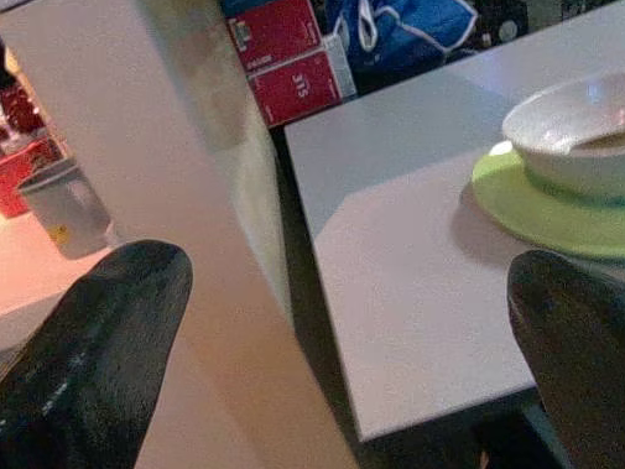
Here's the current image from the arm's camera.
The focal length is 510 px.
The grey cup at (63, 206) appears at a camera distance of 43 cm.
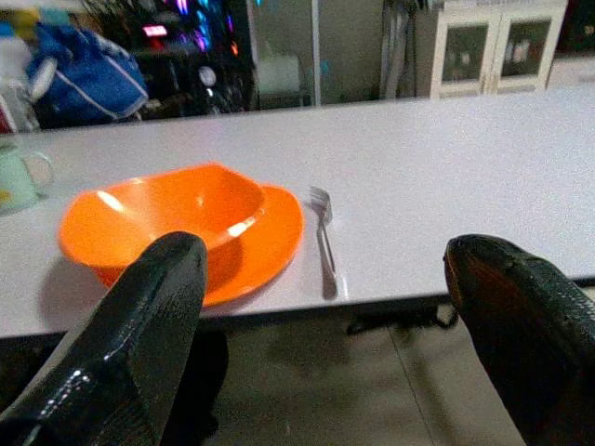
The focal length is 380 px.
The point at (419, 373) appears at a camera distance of 96 cm.
